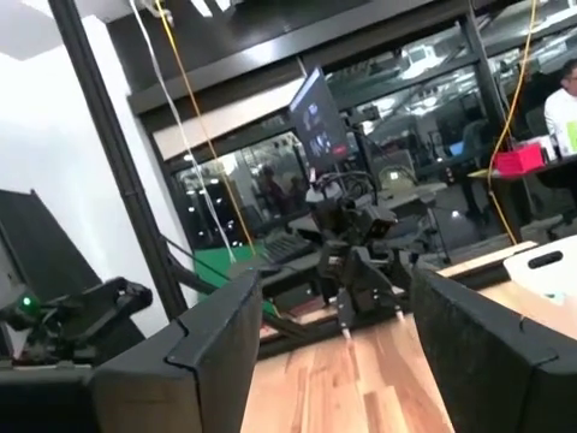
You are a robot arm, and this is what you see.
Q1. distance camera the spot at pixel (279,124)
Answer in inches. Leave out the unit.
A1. 148.1

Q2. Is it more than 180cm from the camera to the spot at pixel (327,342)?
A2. no

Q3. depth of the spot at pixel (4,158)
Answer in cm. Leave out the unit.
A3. 292.1

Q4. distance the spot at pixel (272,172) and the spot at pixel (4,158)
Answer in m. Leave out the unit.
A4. 2.138

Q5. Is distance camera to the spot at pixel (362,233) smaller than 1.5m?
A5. yes

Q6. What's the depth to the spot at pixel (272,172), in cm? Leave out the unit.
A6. 383.6

